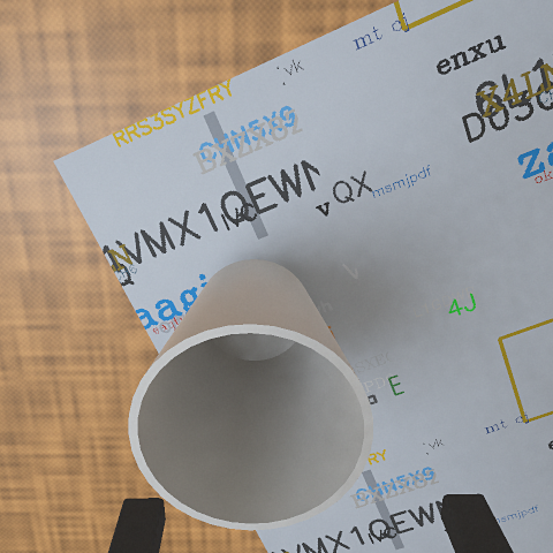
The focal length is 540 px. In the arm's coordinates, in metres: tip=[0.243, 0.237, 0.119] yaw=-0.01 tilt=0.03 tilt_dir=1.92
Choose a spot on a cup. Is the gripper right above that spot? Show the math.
Cup: pixel (251, 406)
Going straight down, the gripper lands at: (283, 309)
Gap right in the image ≈ -0.016 m
Gap up in the image ≈ -0.032 m
Image right, in the arm's axes = (cos(yaw), sin(yaw)) = (cos(-0.01), sin(-0.01)) = (1.000, -0.010)
Image up, in the arm's axes = (-sin(yaw), cos(yaw)) = (0.010, 1.000)
Move = gap right × image right + gap up × image up = -0.016 × (1.000, -0.010) + (-0.032) × (0.010, 1.000) = (-0.016, -0.032) m
Goal = tip + move = (0.243, 0.237) + (-0.016, -0.032) = (0.227, 0.205) m
Distance to move = √((-0.016)² + (-0.032)²) = 0.036 m
Lined up (within 0.02 m)? 0.036 ≥ 0.02, so no
